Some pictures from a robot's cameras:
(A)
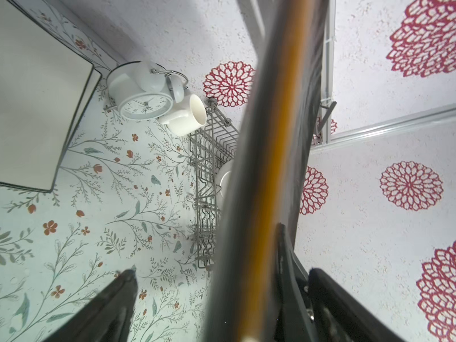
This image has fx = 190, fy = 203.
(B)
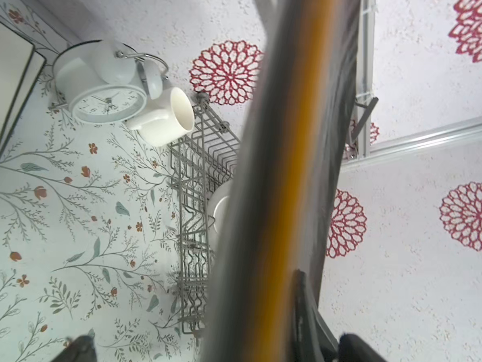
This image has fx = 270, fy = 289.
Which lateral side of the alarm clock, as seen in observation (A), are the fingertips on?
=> Right
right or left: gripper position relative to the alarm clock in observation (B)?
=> Right
